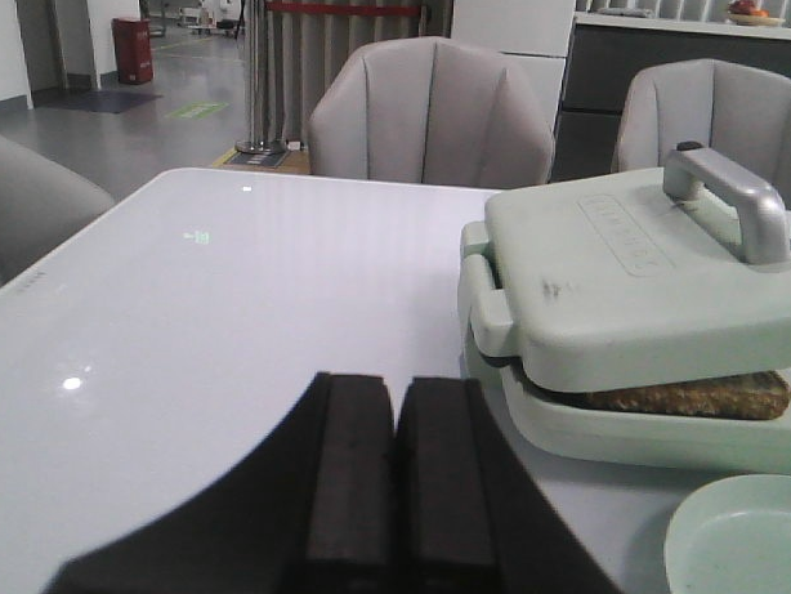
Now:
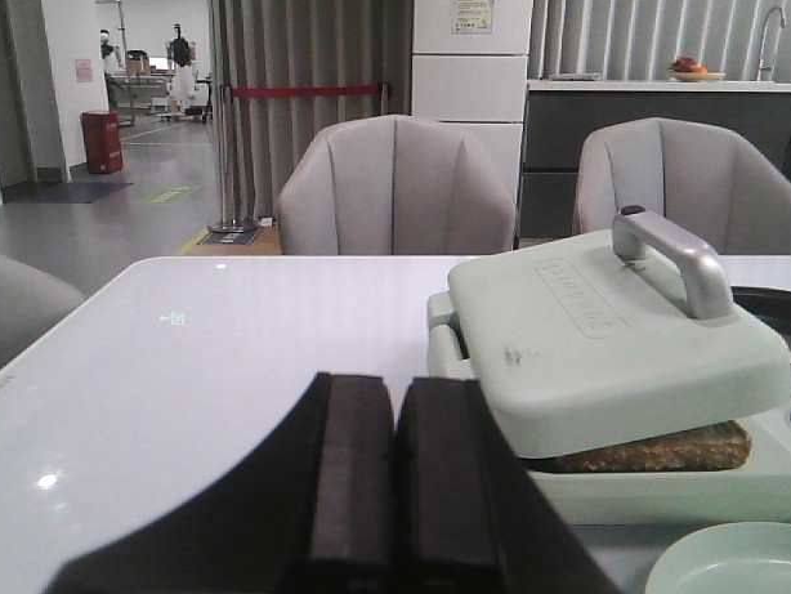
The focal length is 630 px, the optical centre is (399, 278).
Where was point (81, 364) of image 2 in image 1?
[110, 267]
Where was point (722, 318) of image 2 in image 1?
[776, 265]
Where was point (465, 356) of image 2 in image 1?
[500, 286]
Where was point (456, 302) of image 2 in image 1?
[493, 231]
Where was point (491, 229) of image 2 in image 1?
[526, 165]
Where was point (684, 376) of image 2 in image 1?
[732, 322]
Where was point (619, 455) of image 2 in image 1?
[652, 396]
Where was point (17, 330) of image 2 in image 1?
[47, 230]
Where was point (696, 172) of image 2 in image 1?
[747, 119]
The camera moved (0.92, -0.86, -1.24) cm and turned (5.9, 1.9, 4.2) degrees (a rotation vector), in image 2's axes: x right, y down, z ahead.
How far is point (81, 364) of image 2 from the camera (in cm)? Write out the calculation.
Same point in image 1: (110, 267)
Lens distortion: small
Corrected for the turn = (110, 267) rotated by (-5.9, -1.9, -4.2) degrees = (85, 355)
Shift in y = 355 − 364 = -9 px, too small to triangulate
Depth ≈ 60.5 cm
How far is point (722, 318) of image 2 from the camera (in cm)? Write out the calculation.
Same point in image 1: (776, 265)
Lens distortion: small
Corrected for the turn = (776, 265) rotated by (-5.9, -1.9, -4.2) degrees = (749, 303)
Shift in x = 749 − 722 = 27 px
Pixels from centre = 749 − 399 = 350 px
Depth = (focal length × move right − pixels from centre × move ahead) ÷ shift = (630 × 0.92 − 350 × (-1.24)) ÷ 27 = (579.6 − (-434)) ÷ 27 = 1013.6 ÷ 27 = 37.5 cm
